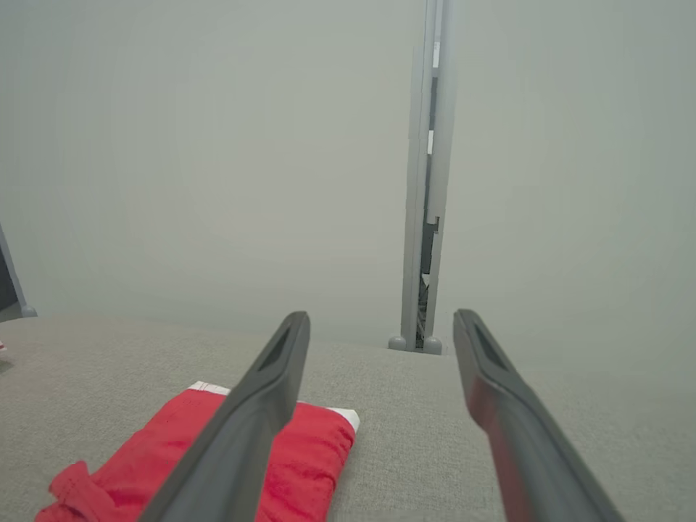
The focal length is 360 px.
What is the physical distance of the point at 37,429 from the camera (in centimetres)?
31.4

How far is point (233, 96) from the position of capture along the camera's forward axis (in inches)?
27.47

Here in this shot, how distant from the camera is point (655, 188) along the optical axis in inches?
22.55

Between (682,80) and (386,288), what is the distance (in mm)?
600

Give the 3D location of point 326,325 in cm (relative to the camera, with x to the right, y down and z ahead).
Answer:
(-4.8, 14.1, 78.7)

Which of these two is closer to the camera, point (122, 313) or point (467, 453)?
point (467, 453)

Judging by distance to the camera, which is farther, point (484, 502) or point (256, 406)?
point (484, 502)

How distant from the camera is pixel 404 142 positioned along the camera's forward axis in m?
0.654

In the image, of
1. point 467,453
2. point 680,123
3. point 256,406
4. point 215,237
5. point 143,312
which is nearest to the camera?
point 256,406

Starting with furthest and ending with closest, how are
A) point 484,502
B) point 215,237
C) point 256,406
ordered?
point 215,237 > point 484,502 > point 256,406

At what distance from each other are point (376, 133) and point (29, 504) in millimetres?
638

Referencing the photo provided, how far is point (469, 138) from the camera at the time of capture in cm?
63.3

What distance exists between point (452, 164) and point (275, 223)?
362 mm

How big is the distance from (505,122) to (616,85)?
176mm

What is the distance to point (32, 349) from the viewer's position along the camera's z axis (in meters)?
0.466

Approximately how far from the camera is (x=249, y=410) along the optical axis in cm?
7.1

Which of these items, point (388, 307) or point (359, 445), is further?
point (388, 307)

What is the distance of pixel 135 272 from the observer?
2.797 feet

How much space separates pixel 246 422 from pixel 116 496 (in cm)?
19.9

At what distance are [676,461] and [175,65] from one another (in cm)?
91.0

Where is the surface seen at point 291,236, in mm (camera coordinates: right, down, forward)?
(-116, -49, 748)

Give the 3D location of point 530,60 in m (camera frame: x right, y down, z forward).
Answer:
(0.294, -0.325, 0.578)

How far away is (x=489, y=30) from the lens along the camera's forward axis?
1.913 ft
